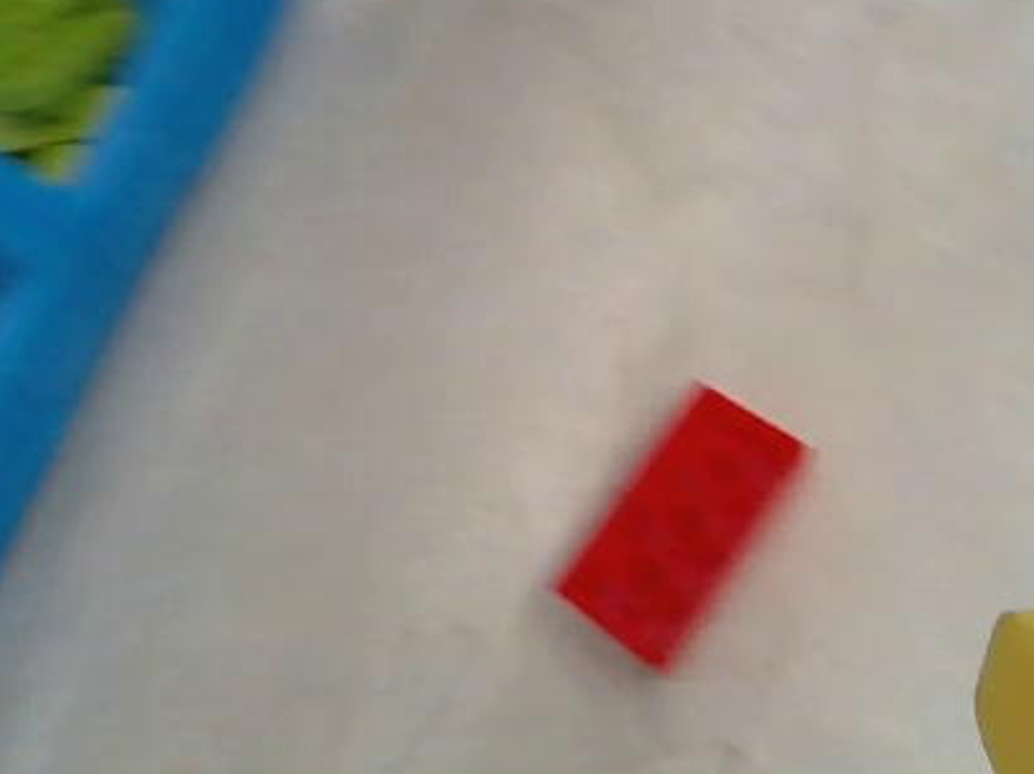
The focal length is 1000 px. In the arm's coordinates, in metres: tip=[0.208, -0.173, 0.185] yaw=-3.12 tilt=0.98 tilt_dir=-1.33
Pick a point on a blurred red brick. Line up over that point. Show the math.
Blurred red brick: pixel (683, 523)
Where the gripper would land: (699, 757)
Error right in the picture ≈ 0.005 m
Error up in the picture ≈ 0.050 m
Picture right, in the arm's axes = (cos(yaw), sin(yaw)) = (cos(-3.12), sin(-3.12)) = (-1.000, -0.022)
Picture up, in the arm's axes = (-sin(yaw), cos(yaw)) = (0.022, -1.000)
Move = error right × picture right + error up × picture up = 0.005 × (-1.000, -0.022) + 0.050 × (0.022, -1.000) = (-0.004, -0.050) m
Target = tip + move = (0.208, -0.173) + (-0.004, -0.050) = (0.204, -0.223) m
Distance to move = √((-0.004)² + (-0.050)²) = 0.050 m
Lined up to begin with (within 0.02 m)? 0.050 ≥ 0.02, so no
